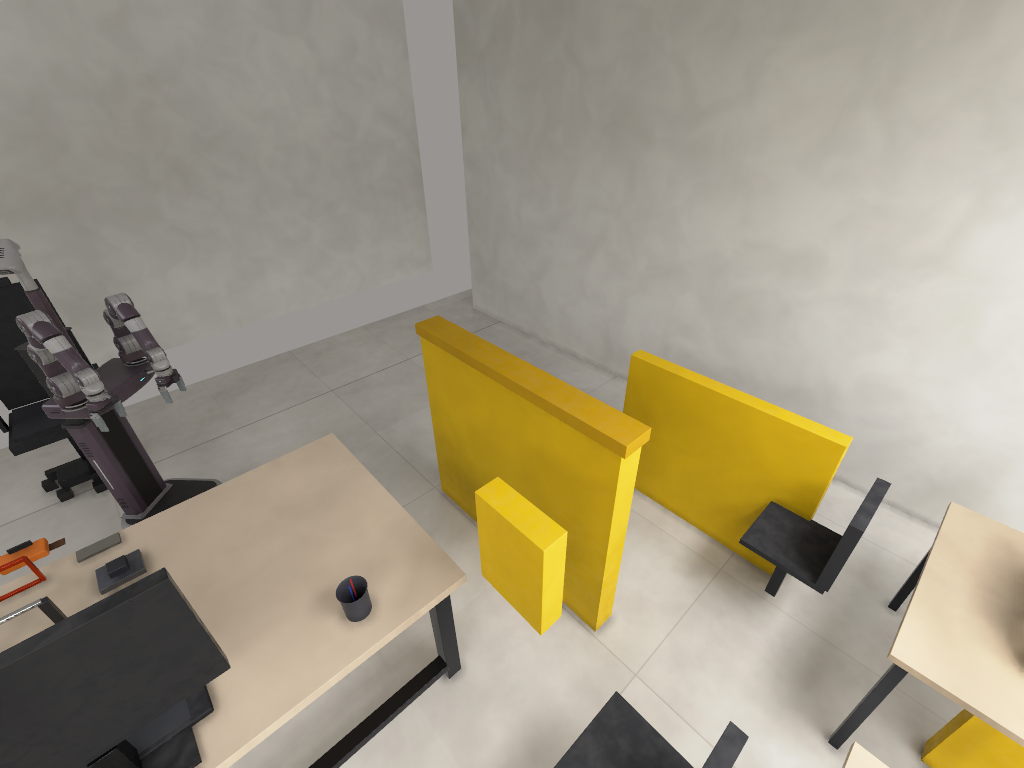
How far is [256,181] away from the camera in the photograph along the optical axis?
4.744 metres

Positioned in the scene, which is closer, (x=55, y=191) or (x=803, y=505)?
(x=803, y=505)

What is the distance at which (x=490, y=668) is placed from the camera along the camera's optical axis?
2.155 m

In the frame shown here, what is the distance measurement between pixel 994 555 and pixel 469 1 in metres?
4.875

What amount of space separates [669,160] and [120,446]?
369.7cm

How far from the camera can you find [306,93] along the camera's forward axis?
473.5 centimetres

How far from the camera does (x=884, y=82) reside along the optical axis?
221.3cm

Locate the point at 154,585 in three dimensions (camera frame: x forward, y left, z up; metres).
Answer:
(1.074, 0.826, -0.466)

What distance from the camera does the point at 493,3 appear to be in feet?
12.054

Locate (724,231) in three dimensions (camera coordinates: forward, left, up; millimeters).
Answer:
(3030, -1385, 994)

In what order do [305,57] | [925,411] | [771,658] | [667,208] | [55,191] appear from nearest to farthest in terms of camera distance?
[771,658] < [925,411] < [667,208] < [55,191] < [305,57]

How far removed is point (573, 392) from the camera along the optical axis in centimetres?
187.7

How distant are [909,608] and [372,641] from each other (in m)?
1.866

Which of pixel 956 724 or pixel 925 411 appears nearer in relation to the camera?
pixel 956 724

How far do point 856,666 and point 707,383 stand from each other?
4.745ft

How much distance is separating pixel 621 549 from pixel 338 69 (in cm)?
539.4

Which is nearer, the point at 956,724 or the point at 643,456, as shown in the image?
the point at 956,724

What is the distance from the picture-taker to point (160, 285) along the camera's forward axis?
4546mm

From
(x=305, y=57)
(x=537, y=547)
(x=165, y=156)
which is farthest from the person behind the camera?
(x=305, y=57)

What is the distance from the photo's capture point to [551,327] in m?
4.636

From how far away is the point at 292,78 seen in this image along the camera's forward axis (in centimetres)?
460.4

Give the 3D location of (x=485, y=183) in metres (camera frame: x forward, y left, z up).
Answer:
(4.542, 0.259, 1.960)

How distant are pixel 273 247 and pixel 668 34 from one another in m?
4.277
